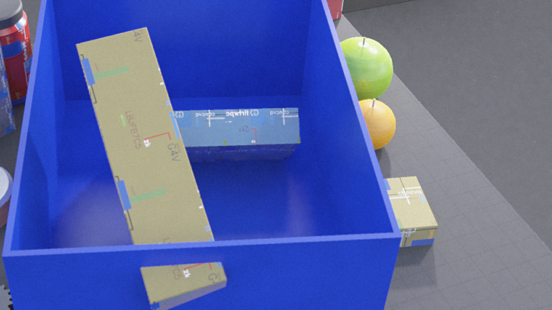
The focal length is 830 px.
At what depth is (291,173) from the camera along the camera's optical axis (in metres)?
0.94

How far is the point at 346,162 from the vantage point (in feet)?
2.64

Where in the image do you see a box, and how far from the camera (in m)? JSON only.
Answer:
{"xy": [239, 134], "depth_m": 0.857}

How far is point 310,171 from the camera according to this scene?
37.10 inches

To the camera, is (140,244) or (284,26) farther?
(284,26)

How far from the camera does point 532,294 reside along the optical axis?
83.4 cm

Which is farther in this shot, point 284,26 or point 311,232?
point 284,26

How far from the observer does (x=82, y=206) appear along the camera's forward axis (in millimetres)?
877

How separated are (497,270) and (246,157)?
0.966ft

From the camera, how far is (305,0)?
954 millimetres

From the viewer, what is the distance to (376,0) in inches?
113.13

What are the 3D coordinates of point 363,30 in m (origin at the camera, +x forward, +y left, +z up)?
(2.783, -0.291, 0.417)

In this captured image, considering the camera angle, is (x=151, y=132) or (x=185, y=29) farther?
(x=185, y=29)

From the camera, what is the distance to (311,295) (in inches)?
26.82

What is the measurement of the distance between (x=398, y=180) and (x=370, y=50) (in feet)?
0.60

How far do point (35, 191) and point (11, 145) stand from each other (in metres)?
0.22

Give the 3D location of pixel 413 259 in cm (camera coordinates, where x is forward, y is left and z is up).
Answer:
(85.8, -14.1, -10.8)

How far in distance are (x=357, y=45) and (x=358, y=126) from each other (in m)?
0.28
